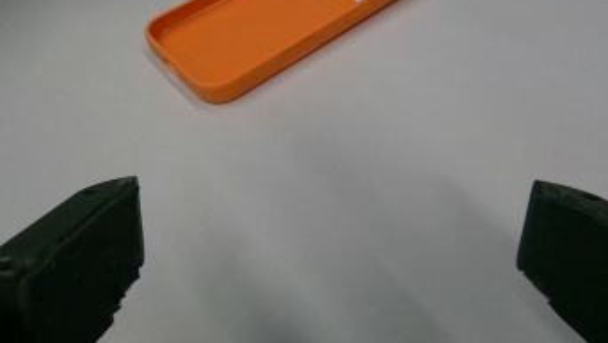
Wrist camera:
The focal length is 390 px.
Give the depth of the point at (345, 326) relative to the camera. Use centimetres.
approximately 12.5 centimetres
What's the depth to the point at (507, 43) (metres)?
approximately 0.199 metres
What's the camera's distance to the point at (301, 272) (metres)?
approximately 0.135 metres
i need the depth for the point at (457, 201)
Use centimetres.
approximately 14.8 centimetres
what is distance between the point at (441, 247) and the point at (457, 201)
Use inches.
approximately 0.8 inches
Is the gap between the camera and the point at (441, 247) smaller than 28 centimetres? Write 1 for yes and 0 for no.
1
